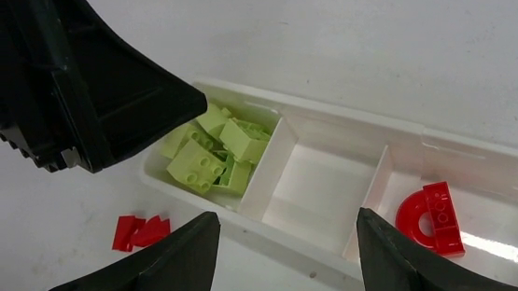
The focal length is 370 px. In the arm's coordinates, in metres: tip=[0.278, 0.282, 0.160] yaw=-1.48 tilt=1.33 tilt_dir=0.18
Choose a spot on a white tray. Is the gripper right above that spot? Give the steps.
White tray: pixel (334, 160)
Going straight down, the gripper lands at: (337, 255)
Offset right in the image ≈ -0.013 m
Offset up in the image ≈ 0.089 m
Image right, in the arm's axes = (cos(yaw), sin(yaw)) = (cos(-1.48), sin(-1.48)) = (0.091, -0.996)
Image up, in the arm's axes = (-sin(yaw), cos(yaw)) = (0.996, 0.091)
Move = offset right · image right + offset up · image up = -0.013 · (0.091, -0.996) + 0.089 · (0.996, 0.091) = (0.087, 0.021) m
Target = tip + move = (0.278, 0.282) + (0.087, 0.021) = (0.365, 0.303) m
Length of the move = √(0.087² + 0.021²) = 0.089 m
Lined up (within 0.02 m)? 0.089 ≥ 0.02, so no
